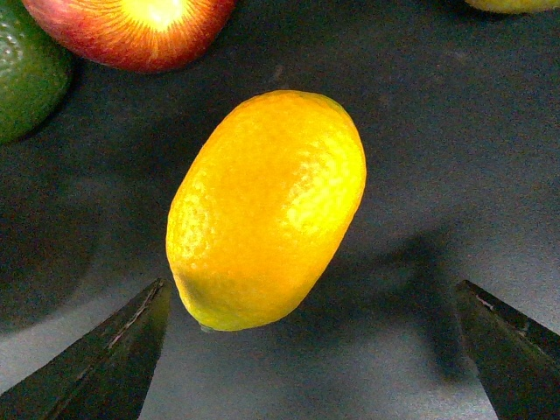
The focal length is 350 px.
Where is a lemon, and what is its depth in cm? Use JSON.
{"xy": [267, 211], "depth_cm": 9.1}
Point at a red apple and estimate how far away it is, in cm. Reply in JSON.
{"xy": [132, 30], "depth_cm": 10.7}
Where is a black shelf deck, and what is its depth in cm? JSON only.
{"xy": [420, 131], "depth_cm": 13.4}
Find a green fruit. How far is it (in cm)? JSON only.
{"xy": [26, 79], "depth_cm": 12.6}
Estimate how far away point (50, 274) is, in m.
0.161
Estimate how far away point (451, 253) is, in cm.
12.9
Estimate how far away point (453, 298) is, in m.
0.128
